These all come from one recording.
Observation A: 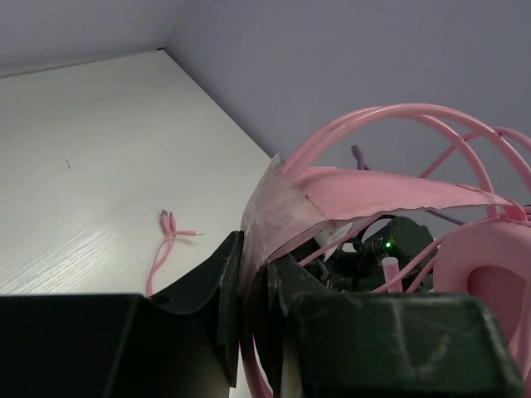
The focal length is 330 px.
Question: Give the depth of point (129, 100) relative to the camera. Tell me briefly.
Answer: Around 0.70 meters.

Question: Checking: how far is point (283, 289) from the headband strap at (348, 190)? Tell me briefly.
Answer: Approximately 0.06 meters.

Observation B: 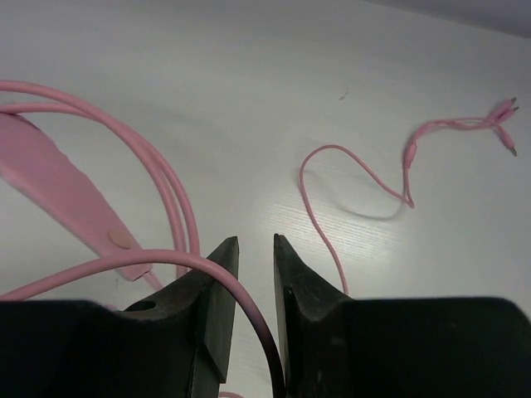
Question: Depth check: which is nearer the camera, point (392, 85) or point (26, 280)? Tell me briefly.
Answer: point (26, 280)

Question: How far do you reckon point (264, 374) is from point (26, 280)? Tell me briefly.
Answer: approx 0.29 meters

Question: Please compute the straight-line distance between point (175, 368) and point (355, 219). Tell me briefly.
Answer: Estimated: 0.38 meters.

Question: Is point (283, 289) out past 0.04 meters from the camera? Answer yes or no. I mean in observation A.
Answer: Yes.

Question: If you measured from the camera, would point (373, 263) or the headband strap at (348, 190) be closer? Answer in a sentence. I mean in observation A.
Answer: I'd say the headband strap at (348, 190).

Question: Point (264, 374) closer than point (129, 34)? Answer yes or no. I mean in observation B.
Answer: Yes.

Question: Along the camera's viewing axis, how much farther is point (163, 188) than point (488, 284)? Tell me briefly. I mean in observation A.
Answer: About 0.44 meters.

